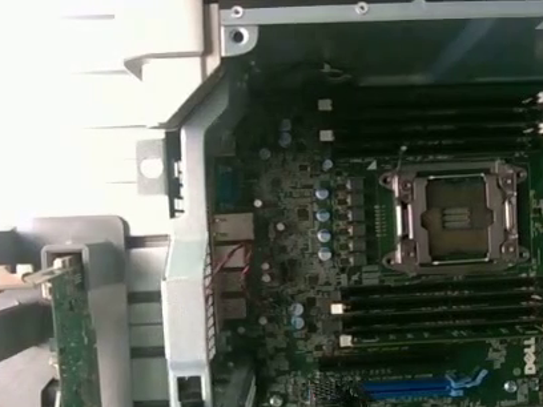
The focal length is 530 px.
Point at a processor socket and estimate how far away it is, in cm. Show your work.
Position in the image: (455, 208)
Edges: (396, 218), (517, 216)
Apparent span = √((517 − 396)² + (218 − 216)²) = 121 px
Physical span ≈ 8.4 cm
Distance = focal length × physical span ÷ apparent span = 530 × 8.4 ÷ 121 = 36.8 cm
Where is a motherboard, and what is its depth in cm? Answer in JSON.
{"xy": [431, 252], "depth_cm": 35.9}
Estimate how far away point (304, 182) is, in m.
0.358
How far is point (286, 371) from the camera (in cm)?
36.2
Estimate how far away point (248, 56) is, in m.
0.216
